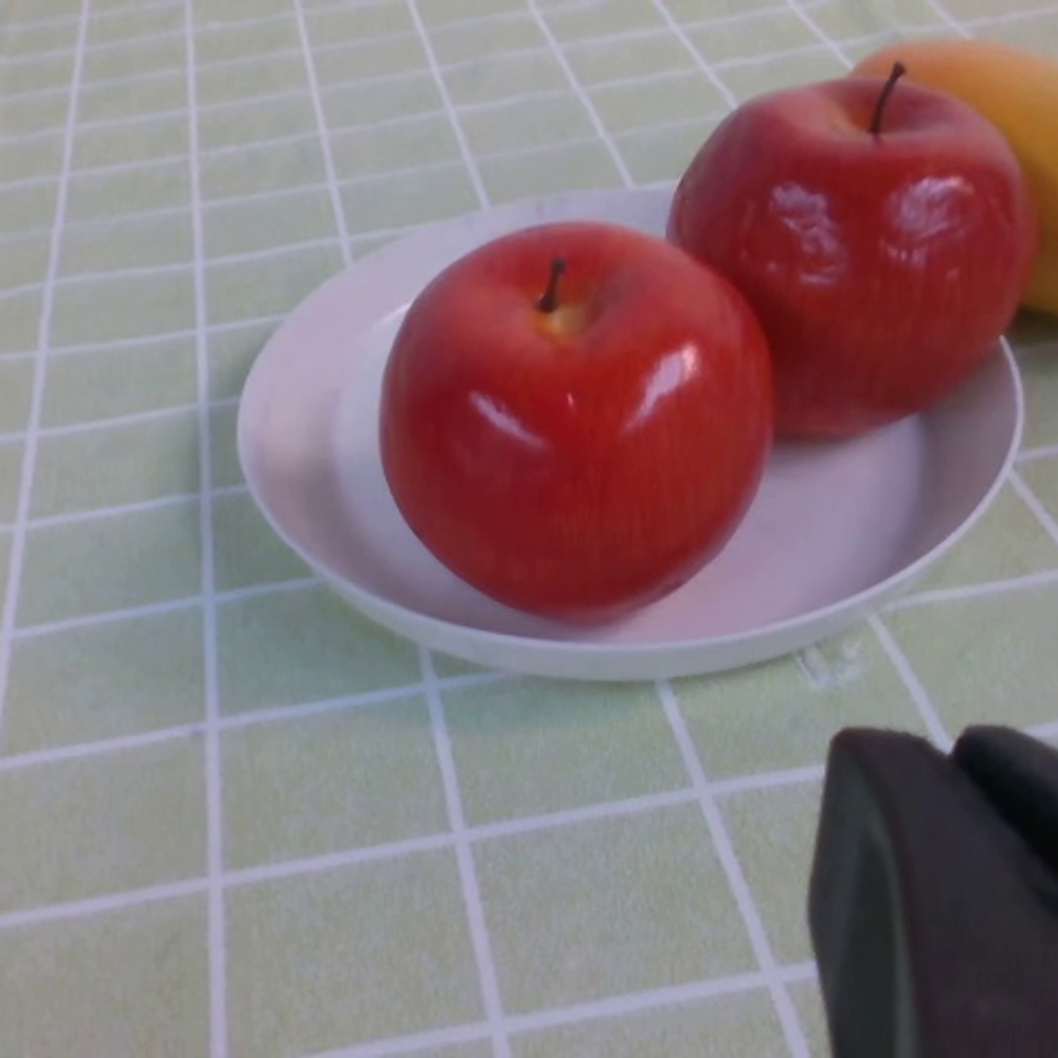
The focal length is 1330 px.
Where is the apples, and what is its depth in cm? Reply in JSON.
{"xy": [576, 419], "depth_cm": 24.3}
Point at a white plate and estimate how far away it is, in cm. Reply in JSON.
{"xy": [316, 419], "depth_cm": 35.6}
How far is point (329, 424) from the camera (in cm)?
35.6
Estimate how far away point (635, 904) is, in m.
0.246
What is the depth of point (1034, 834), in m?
0.090
